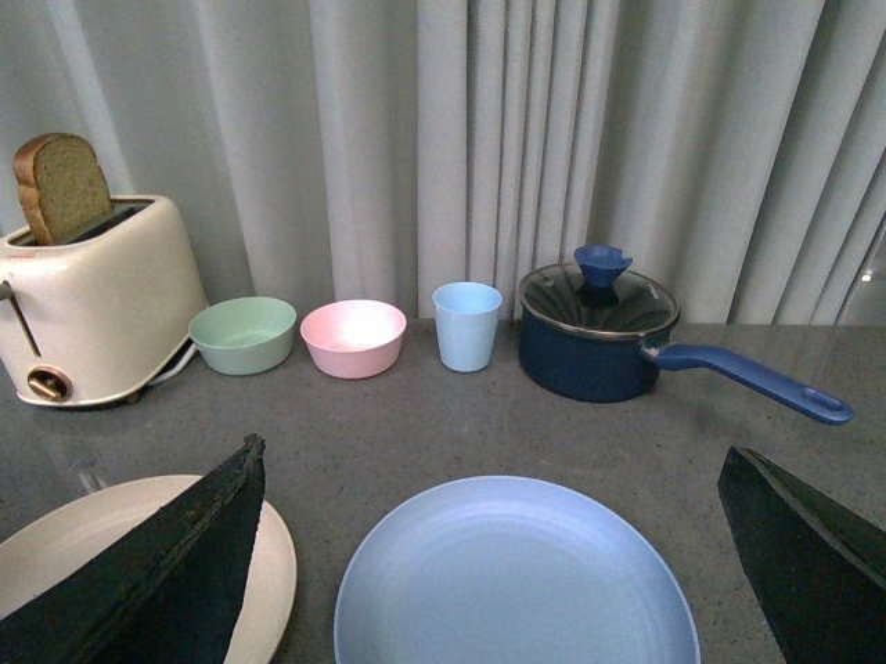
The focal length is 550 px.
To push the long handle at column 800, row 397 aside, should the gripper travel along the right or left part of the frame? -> right
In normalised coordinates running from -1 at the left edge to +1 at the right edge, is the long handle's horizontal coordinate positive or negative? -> positive
